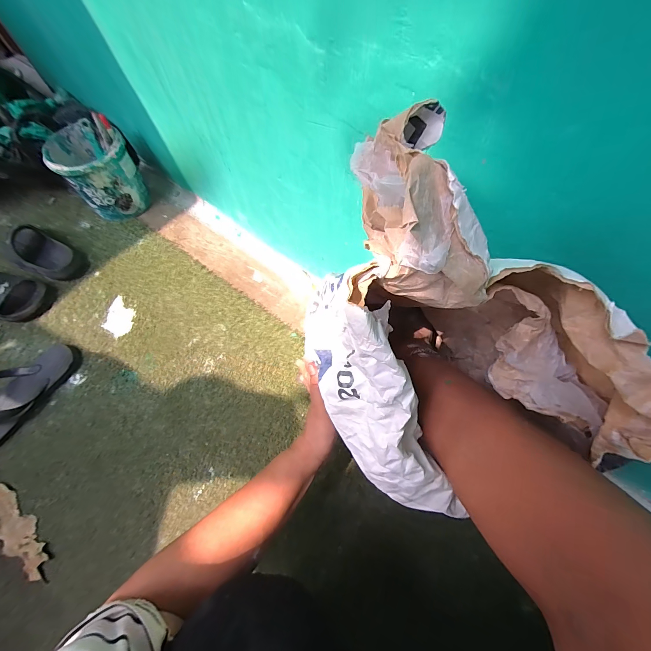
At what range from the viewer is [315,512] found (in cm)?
50.1

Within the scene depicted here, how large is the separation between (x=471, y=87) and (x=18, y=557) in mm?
932

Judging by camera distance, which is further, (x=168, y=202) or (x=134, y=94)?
(x=168, y=202)

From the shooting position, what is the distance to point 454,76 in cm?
24.0

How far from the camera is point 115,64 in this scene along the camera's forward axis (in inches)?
23.35

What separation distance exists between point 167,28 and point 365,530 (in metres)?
0.800

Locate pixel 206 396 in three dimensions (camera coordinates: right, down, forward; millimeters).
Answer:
(-234, 140, 593)

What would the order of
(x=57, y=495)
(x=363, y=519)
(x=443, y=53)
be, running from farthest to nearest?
(x=57, y=495), (x=363, y=519), (x=443, y=53)

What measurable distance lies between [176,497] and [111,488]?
0.113 m

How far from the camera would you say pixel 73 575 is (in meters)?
0.501

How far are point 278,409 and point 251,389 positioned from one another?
68mm

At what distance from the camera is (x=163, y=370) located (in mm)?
620

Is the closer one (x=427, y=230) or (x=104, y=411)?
(x=427, y=230)

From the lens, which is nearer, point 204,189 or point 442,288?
point 442,288

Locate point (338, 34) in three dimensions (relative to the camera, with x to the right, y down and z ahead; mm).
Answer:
(11, -264, 271)

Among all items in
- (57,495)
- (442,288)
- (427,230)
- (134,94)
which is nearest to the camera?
(427,230)

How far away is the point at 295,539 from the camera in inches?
19.07

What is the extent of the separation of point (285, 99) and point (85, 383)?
2.157 feet

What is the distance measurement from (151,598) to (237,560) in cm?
7.6

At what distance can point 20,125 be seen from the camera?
695mm

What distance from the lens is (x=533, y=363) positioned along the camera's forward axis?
0.674 ft

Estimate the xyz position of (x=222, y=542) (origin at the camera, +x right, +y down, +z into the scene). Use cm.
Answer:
(-10.4, 22.1, 30.4)

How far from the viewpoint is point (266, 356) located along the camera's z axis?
0.617 metres
